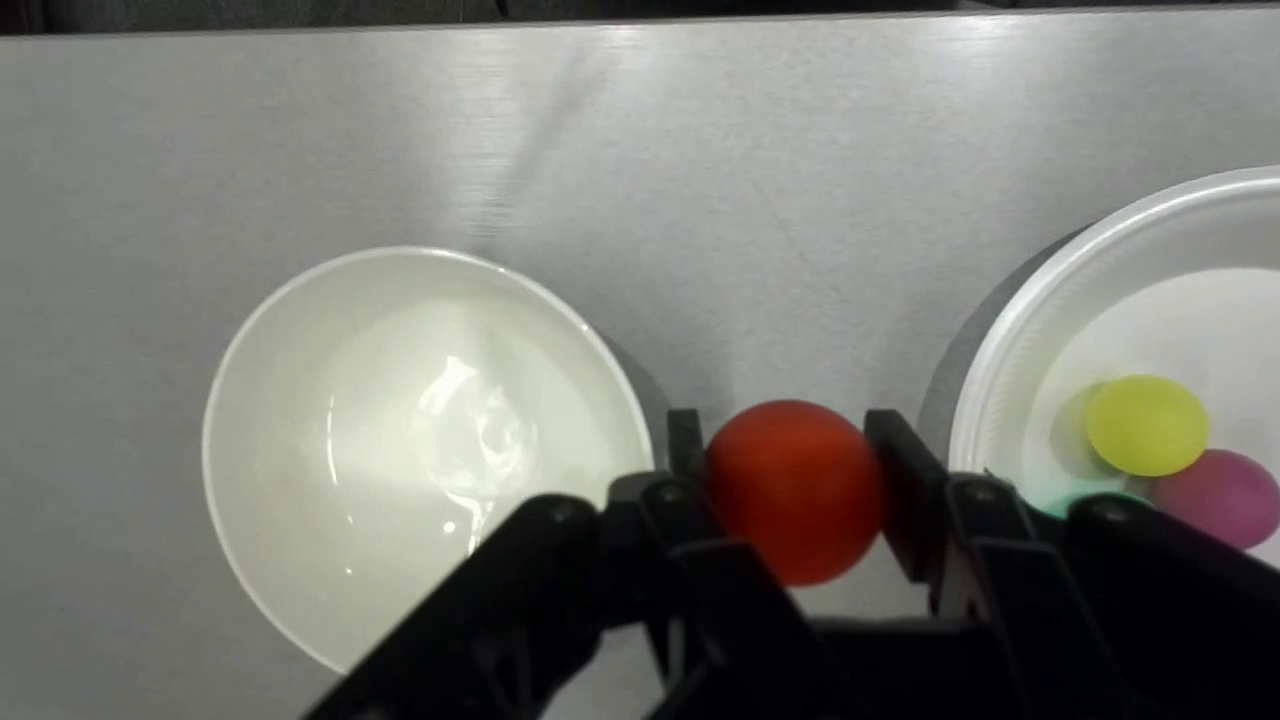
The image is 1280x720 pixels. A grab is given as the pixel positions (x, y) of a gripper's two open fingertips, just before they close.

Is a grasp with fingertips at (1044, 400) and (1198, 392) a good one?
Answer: Yes

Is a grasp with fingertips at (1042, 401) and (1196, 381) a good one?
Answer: Yes

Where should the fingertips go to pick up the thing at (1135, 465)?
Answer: [[1050, 472], [1180, 343]]

